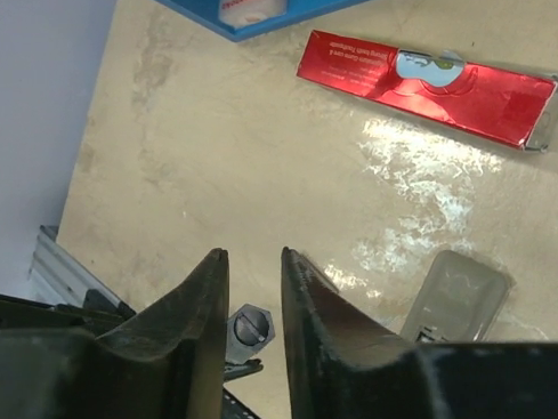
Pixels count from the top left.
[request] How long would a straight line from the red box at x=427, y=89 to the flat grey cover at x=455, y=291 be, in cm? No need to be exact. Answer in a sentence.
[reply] It's about 14 centimeters.
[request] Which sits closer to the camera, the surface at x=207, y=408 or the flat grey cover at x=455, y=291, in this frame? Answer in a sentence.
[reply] The surface at x=207, y=408 is in front.
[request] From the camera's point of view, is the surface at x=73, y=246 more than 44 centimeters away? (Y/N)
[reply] Y.
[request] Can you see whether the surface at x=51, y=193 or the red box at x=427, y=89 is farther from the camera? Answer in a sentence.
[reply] It would be the surface at x=51, y=193.
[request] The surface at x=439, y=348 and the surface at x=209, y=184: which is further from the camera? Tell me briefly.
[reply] Probably the surface at x=209, y=184.
